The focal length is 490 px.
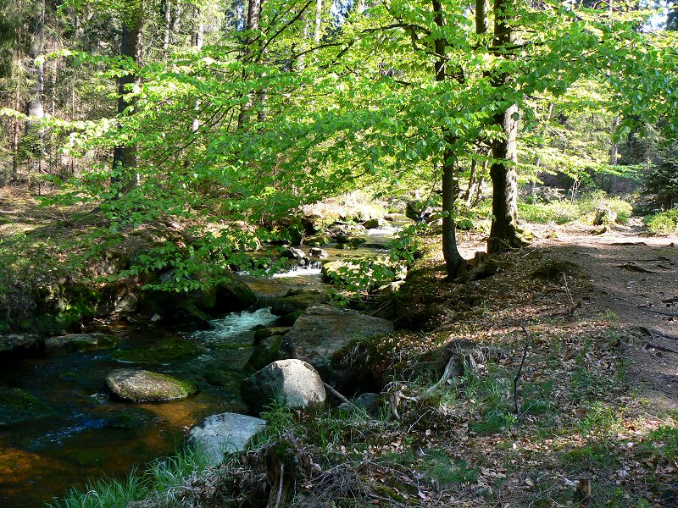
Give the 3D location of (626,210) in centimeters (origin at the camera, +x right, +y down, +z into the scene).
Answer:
(1238, -188, 2122)

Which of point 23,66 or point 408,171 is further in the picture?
point 23,66

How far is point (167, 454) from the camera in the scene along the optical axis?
6199 mm

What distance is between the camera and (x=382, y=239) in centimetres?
2206

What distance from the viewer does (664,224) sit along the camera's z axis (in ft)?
51.9

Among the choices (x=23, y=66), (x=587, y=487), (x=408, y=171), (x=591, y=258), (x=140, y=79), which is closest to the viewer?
(x=587, y=487)

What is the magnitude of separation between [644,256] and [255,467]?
31.5ft

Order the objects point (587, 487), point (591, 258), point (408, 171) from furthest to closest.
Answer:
point (591, 258), point (408, 171), point (587, 487)

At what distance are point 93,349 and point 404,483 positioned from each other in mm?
7810

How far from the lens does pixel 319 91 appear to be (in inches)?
296

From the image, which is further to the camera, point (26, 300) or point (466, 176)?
point (466, 176)

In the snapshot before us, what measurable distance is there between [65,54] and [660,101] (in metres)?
9.17

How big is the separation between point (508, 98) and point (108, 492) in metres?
5.89

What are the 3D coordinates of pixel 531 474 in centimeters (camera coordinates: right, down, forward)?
(145, 167, 372)

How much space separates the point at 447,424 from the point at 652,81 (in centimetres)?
420

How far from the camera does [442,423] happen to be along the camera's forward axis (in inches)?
185

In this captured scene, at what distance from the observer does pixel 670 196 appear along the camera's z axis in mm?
20156

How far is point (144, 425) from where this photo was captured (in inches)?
272

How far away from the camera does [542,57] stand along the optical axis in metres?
5.78

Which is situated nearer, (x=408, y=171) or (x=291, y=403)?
(x=291, y=403)

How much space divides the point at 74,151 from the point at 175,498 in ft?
16.3

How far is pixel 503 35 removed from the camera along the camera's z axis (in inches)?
370

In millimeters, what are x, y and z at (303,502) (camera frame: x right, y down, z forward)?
(-250, 1766, 3500)
